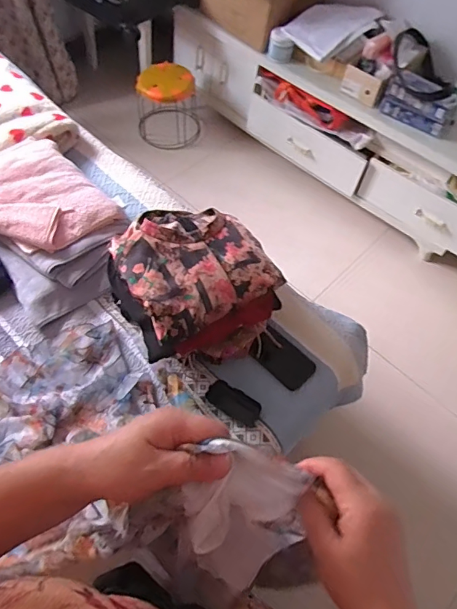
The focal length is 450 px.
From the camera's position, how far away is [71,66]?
82.88 inches

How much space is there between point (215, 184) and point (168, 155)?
0.267 m

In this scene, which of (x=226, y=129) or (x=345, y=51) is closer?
(x=345, y=51)

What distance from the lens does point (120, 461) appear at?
0.307m

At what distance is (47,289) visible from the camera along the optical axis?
96.4cm

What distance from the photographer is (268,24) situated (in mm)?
1600

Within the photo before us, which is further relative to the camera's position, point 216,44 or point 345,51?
point 216,44

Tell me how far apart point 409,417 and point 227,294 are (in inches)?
40.00

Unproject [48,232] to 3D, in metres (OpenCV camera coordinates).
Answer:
(-0.406, -0.163, 0.979)

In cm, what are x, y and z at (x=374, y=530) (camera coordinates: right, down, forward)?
(9.8, 15.1, 31.6)

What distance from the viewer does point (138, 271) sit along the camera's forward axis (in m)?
0.826

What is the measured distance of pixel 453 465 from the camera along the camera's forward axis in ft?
4.725

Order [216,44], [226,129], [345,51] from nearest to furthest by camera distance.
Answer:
[345,51]
[216,44]
[226,129]

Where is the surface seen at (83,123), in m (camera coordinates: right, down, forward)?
(-0.675, -0.843, 2.008)

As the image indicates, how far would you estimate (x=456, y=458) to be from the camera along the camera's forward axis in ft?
4.748

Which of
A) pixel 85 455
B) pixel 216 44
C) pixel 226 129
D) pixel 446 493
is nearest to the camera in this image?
pixel 85 455

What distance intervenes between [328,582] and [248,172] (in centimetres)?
183.0

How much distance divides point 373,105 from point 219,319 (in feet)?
3.748

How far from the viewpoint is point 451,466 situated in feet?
4.732

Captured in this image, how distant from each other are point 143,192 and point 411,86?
0.957 meters

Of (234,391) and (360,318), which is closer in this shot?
(234,391)

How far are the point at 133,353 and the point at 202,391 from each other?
0.168m

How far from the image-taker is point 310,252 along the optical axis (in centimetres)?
177.7
